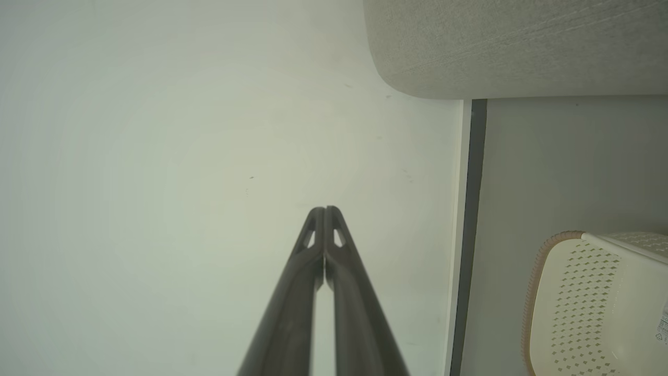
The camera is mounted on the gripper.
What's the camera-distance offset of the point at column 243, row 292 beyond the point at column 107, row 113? about 6.1 in
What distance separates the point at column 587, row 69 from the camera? about 6.3 in
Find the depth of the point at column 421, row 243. about 27.2 in
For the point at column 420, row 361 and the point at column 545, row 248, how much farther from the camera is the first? about 18.1 in
